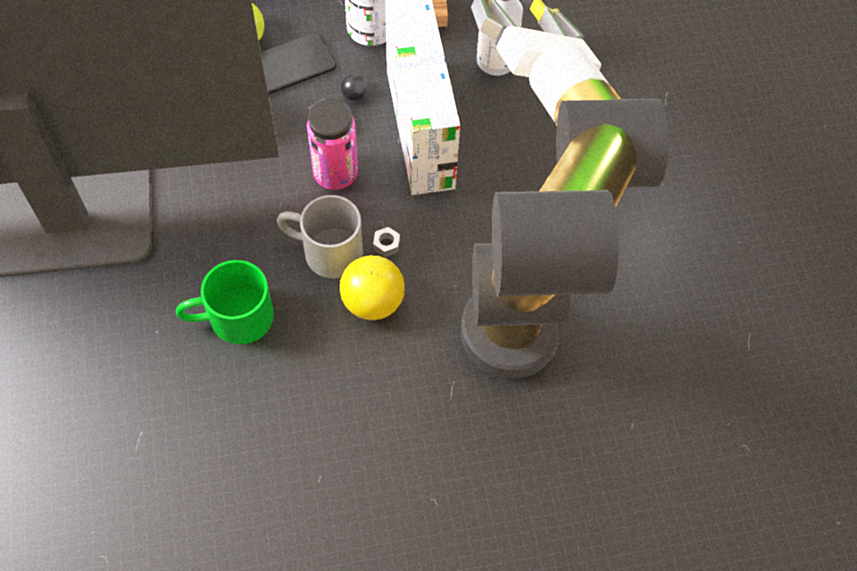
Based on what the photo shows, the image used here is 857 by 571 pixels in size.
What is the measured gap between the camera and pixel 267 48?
1.645 meters

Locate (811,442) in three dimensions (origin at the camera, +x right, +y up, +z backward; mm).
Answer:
(471, -193, -1383)

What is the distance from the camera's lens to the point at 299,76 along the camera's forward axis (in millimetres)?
1613

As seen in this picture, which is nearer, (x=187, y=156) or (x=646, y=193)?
(x=187, y=156)

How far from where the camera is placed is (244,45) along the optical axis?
1243 mm

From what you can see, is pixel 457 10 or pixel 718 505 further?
pixel 457 10

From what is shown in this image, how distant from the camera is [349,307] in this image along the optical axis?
1.410 meters

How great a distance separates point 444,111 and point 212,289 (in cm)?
36.8

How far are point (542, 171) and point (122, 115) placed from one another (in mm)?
569

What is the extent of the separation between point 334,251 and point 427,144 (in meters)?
0.181

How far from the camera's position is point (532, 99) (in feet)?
5.288

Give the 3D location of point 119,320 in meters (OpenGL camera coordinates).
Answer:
(-0.397, -0.045, -1.441)

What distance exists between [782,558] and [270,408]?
637 mm

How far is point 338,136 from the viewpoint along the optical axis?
4.675 ft

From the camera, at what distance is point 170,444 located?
4.483 ft

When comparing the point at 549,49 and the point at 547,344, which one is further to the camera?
the point at 547,344

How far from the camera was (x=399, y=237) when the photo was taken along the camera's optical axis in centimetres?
150.4

